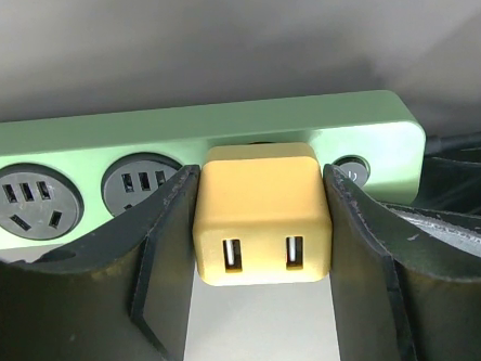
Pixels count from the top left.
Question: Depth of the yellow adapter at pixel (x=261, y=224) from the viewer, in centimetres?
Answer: Depth: 12.5 centimetres.

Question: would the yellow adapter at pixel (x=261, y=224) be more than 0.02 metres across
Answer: Yes.

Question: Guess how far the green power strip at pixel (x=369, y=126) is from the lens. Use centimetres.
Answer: Close to 16.5 centimetres.

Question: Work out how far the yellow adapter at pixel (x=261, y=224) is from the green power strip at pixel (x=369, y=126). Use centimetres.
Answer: Approximately 6.5 centimetres.

